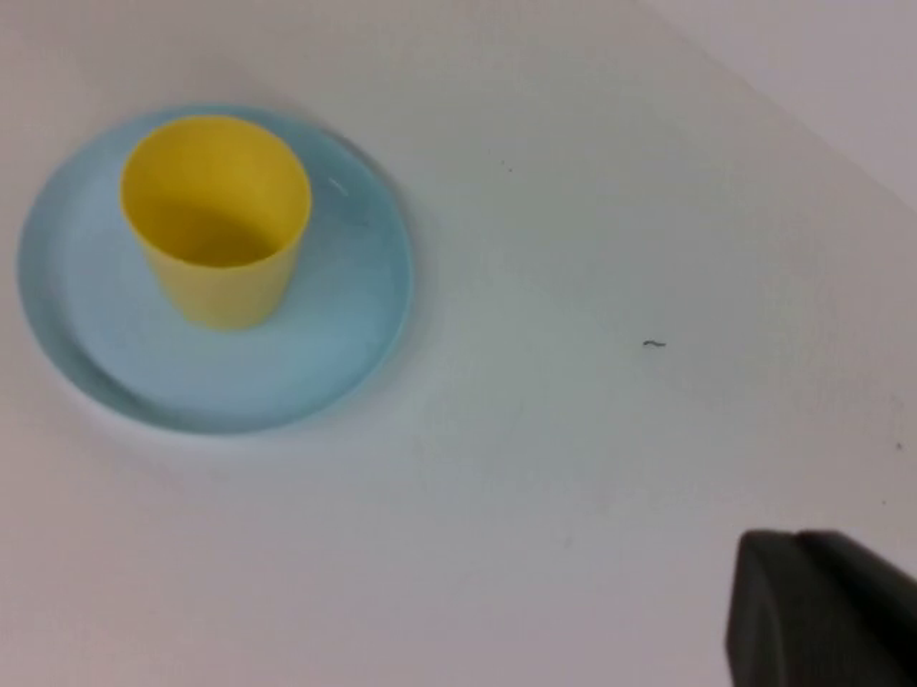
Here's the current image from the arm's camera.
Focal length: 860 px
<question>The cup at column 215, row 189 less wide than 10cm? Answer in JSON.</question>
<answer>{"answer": true}</answer>
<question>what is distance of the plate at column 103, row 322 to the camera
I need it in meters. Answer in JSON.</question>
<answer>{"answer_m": 0.436}</answer>
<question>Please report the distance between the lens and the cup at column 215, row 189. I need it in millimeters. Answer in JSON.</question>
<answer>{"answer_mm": 435}</answer>
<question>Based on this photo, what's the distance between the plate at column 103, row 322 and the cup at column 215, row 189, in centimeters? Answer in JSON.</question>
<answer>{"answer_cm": 8.7}</answer>
